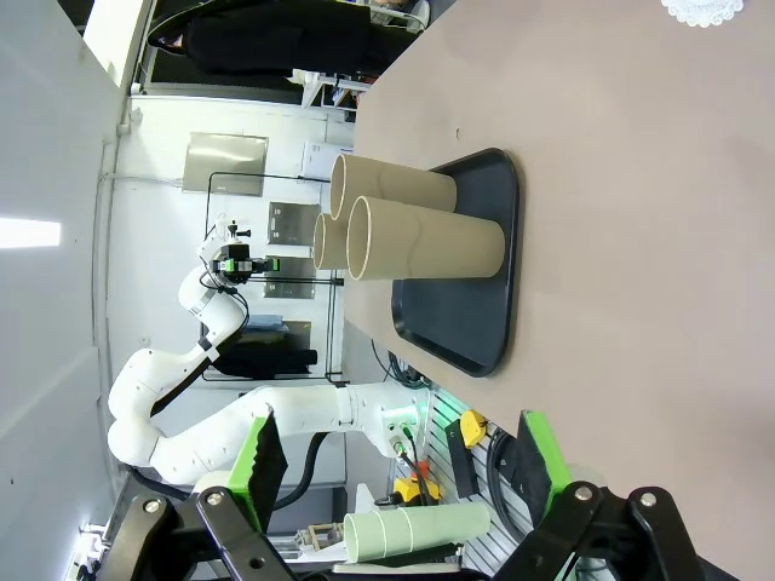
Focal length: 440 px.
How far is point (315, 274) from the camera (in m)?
4.284
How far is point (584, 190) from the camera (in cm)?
35.3
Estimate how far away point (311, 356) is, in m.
4.322
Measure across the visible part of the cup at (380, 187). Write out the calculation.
Actual span ≈ 16.6 cm
Edges: (331, 187), (455, 187)
Span in pixels = 455 - 331 = 124 px
